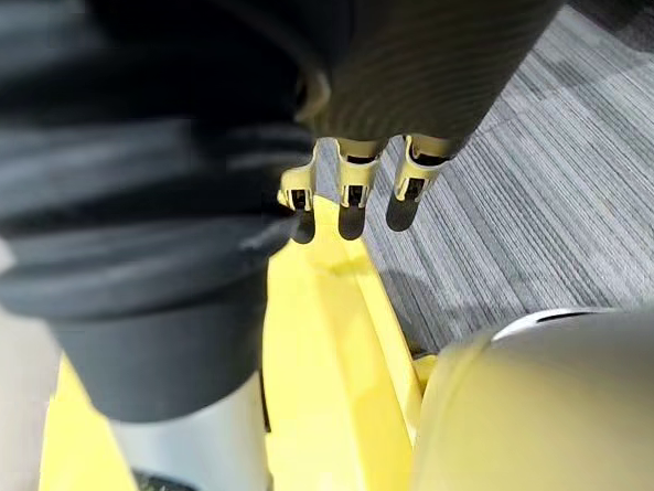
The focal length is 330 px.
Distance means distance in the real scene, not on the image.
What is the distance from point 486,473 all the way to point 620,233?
1.703ft

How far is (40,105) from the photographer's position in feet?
0.12

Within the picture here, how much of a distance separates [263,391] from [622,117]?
699 mm

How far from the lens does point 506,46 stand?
0.06m

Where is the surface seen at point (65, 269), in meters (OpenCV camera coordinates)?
(-0.035, 0.003, 0.044)

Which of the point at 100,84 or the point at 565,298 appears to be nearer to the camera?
the point at 100,84

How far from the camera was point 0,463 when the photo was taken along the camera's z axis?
0.892 feet

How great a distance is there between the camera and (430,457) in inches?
4.45

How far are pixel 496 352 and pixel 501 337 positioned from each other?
1.00 inches

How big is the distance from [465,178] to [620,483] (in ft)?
1.90

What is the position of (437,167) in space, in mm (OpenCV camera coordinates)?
(42, -29, 127)

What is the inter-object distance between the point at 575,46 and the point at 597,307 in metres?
0.47

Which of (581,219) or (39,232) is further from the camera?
(581,219)

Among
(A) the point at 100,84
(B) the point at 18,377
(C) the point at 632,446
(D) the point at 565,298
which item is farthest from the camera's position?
(D) the point at 565,298

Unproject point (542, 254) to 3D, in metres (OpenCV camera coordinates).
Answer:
(0.325, 0.014, 0.506)

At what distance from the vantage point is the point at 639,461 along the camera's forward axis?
82mm

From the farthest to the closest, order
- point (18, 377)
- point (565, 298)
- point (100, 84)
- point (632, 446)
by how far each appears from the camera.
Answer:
point (565, 298)
point (18, 377)
point (632, 446)
point (100, 84)

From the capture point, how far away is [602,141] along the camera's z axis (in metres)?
0.53

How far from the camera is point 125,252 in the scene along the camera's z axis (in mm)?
45

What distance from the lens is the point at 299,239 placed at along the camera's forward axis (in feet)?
0.53

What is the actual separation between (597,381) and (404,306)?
47.2 centimetres

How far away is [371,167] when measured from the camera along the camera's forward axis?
137mm
